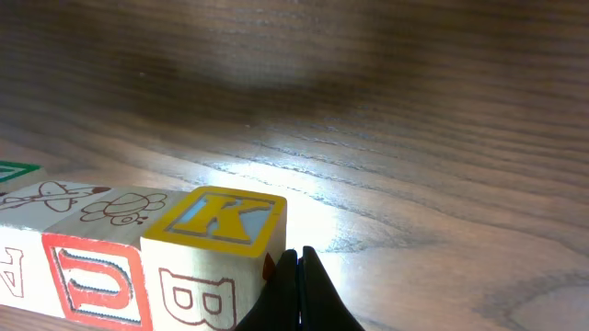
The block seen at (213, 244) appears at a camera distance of 0.076 metres.
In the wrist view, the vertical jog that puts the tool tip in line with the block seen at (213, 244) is 0.021 metres up.
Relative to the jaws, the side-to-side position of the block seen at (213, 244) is 0.019 metres to the left.
